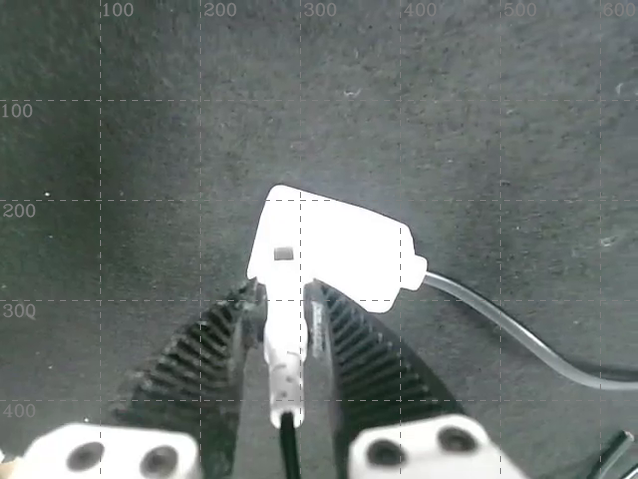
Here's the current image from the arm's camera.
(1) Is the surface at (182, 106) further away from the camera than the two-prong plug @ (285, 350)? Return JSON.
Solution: {"estimate": true}
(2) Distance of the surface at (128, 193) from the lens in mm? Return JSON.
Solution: {"estimate_mm": 155}
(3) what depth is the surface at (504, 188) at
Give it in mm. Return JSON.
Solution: {"estimate_mm": 146}
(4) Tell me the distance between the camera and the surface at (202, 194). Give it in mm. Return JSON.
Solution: {"estimate_mm": 154}
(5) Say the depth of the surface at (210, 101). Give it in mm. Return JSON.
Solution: {"estimate_mm": 139}
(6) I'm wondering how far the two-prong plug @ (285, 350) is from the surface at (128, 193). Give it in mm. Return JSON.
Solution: {"estimate_mm": 80}
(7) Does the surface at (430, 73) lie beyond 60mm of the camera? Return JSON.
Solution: {"estimate": true}
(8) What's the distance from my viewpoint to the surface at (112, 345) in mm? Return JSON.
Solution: {"estimate_mm": 190}
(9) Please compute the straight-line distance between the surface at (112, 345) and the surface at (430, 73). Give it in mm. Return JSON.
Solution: {"estimate_mm": 161}
